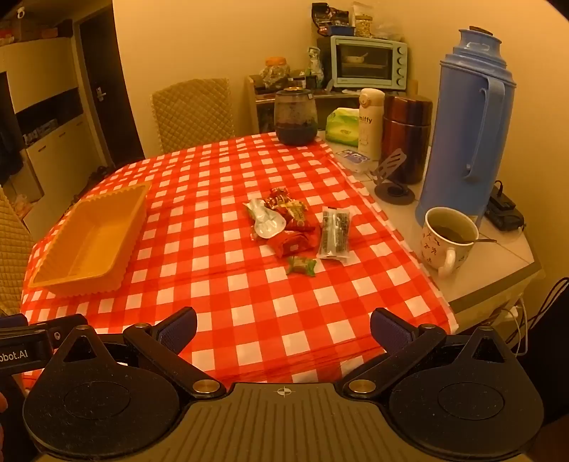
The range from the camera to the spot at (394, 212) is 477 millimetres.
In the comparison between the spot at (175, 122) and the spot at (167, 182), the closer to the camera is the spot at (167, 182).
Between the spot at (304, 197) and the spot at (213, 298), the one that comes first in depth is the spot at (213, 298).
